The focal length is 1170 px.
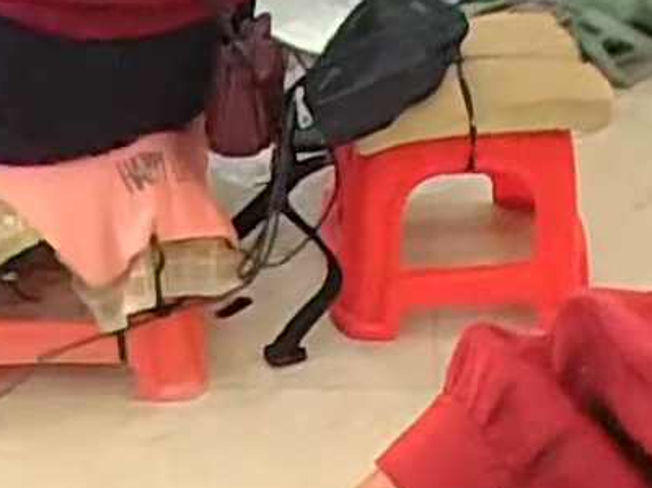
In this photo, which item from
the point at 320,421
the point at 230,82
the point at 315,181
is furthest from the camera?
the point at 315,181

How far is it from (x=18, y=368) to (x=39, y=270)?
116mm

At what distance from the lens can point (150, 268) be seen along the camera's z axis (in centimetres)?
113.1

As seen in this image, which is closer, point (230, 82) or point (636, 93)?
point (230, 82)

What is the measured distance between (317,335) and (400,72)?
311mm

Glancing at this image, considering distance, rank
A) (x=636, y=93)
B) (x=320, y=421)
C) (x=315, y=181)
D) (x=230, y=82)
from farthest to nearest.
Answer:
(x=636, y=93)
(x=315, y=181)
(x=320, y=421)
(x=230, y=82)

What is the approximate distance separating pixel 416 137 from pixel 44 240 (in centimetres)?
40.4

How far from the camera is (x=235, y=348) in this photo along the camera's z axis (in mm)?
1311

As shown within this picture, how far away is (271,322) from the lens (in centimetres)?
135.8

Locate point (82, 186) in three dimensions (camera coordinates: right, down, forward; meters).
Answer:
(-0.241, -0.056, 1.163)

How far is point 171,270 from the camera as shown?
1.178 meters

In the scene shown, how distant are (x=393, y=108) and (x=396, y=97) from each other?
13mm

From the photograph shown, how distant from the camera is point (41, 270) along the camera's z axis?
1.220 m

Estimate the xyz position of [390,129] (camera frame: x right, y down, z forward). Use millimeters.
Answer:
(67, -118, 1207)

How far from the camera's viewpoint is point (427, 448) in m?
0.409

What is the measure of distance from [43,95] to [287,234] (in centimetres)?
32.4

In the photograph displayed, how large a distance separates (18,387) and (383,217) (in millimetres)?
456

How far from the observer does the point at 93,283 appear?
4.036ft

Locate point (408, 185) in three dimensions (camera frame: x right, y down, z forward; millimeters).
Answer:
(96, -68, 1356)

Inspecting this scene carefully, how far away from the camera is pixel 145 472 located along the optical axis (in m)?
1.223

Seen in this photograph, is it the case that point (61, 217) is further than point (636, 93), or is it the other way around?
point (636, 93)

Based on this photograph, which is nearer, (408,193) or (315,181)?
(408,193)

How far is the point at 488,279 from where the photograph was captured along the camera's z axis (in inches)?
49.53
